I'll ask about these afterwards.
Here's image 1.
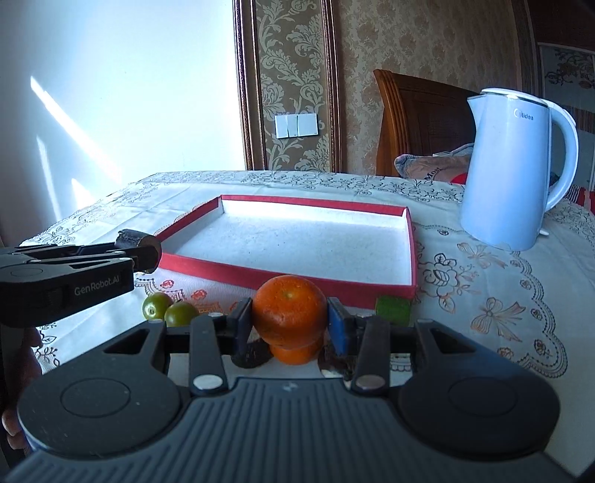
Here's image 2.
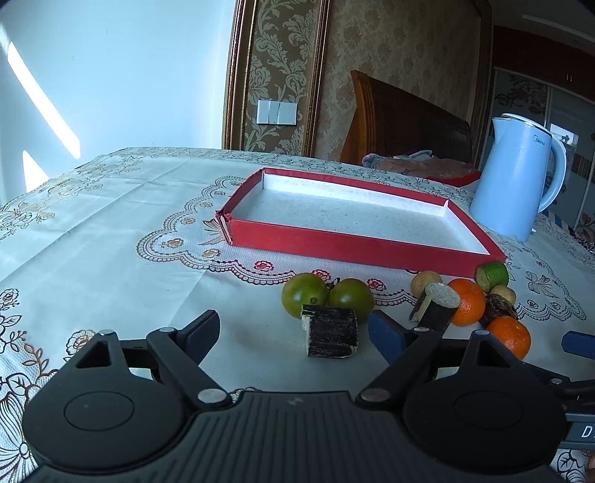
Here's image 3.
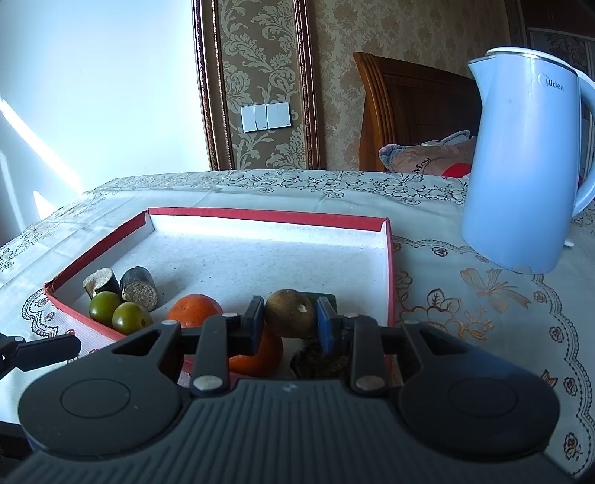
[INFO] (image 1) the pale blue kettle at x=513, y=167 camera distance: 287 mm.
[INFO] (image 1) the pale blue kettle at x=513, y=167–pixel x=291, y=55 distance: 912 mm.
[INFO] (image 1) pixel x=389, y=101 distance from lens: 1086 mm.
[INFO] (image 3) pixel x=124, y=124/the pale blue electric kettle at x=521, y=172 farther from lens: Pixel x=124, y=124.
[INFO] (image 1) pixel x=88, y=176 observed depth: 859 mm.
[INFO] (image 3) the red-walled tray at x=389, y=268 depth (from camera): 216 mm.
